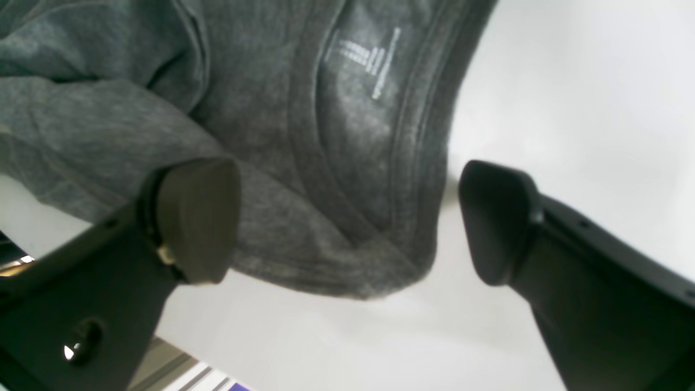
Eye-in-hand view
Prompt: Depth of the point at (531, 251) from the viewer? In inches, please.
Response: about 3 inches

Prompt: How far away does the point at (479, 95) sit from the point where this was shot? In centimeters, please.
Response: about 12 centimeters

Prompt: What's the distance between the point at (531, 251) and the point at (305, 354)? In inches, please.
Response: about 5 inches

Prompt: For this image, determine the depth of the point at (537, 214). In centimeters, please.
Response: about 7 centimeters

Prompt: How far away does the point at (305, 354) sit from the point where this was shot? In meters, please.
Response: about 0.15 meters

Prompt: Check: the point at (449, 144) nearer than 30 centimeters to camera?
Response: yes

